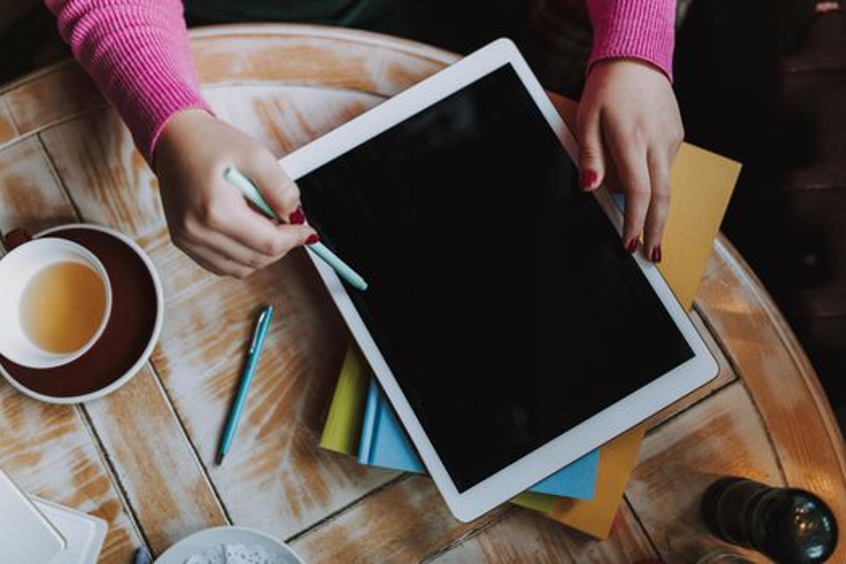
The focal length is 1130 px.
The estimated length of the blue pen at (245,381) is 13 centimetres.
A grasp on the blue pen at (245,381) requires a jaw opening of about 1 centimetre.
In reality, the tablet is 23 centimetres wide.
